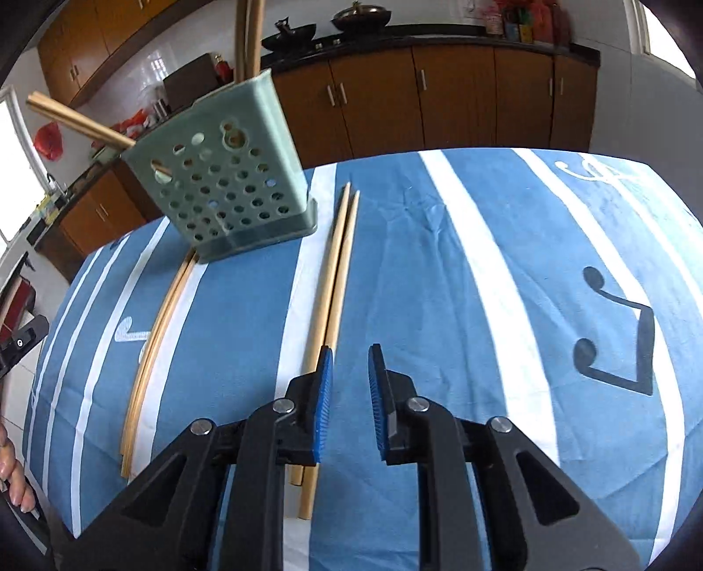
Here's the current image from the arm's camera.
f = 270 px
For this image, determine the depth of the spot at pixel (223, 117). A rough figure will do. Tell me briefly.
Answer:
Approximately 0.14 metres.
Which has the larger depth value, the spot at pixel (570, 350) or the spot at pixel (207, 206)? Answer in a sentence.
Answer:
My answer is the spot at pixel (207, 206).
What's the 3D distance the spot at pixel (570, 350) to the spot at pixel (276, 287)? A rough figure will do. Tell me briefly.
Answer:
Just about 0.21 metres.
Depth-wise, the spot at pixel (408, 443) or the spot at pixel (276, 287): which comes first? Answer in a sentence.
Answer:
That would be the spot at pixel (408, 443).
What distance is the spot at pixel (196, 272) from the camera at? A rough figure will do. Tell me briefly.
Answer:
Somewhere near 0.24 metres.
Report the depth value at the spot at pixel (278, 125). A rough figure will do. Tell me briefly.
Answer:
0.17 metres.
